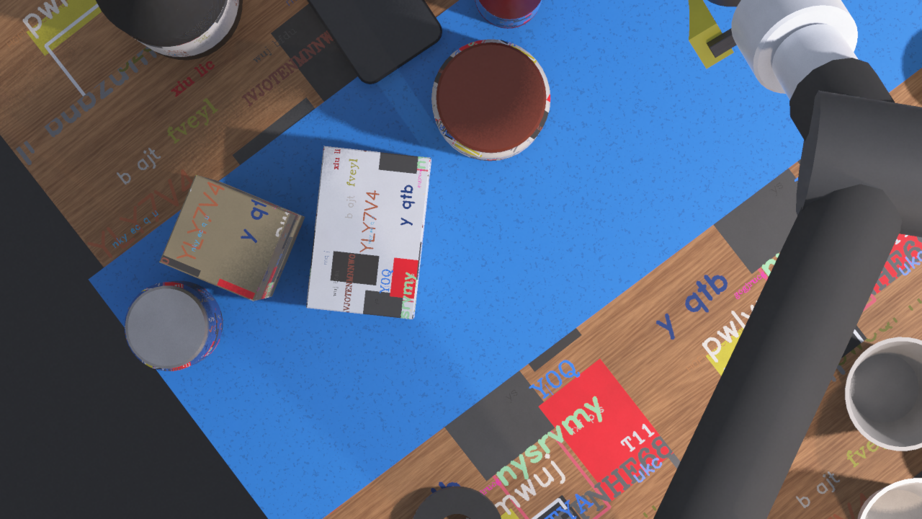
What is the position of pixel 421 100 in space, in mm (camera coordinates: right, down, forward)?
(-30, -121, 2341)

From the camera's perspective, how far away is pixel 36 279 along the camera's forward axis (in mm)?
3199

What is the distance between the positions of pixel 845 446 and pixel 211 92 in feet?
1.816

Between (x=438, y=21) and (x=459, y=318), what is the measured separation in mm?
226

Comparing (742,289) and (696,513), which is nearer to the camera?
(696,513)

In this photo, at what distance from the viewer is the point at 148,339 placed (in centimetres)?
222.8

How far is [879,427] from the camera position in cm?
231.3

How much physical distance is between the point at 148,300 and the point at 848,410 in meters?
0.517

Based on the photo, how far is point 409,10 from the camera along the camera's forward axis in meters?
2.332

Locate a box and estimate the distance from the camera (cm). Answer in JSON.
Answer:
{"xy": [232, 238], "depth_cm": 212.8}

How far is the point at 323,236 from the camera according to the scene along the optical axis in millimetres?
2274

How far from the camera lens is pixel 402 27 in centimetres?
233.2

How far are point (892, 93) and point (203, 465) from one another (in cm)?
109.9

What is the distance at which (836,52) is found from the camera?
1.989m

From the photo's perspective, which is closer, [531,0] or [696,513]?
[696,513]

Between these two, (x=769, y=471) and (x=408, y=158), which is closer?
(x=769, y=471)

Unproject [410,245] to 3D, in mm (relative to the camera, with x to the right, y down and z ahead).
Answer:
(-37, -10, 2274)

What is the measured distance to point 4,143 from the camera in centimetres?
319.8
